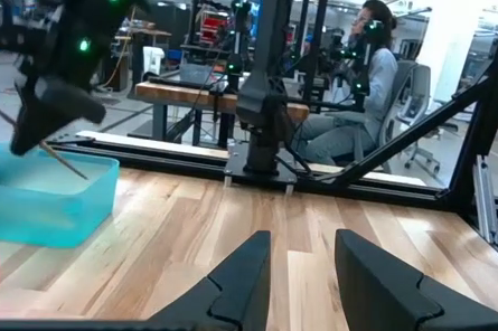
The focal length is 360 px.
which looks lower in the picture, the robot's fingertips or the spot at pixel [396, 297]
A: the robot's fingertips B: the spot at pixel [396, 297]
B: the spot at pixel [396, 297]

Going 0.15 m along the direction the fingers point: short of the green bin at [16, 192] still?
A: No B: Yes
B: Yes

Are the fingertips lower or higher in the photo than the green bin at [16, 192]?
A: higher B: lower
B: lower

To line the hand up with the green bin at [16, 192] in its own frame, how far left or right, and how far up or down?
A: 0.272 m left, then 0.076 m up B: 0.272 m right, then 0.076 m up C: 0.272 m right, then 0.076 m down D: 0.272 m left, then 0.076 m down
D: 0.272 m left, then 0.076 m down

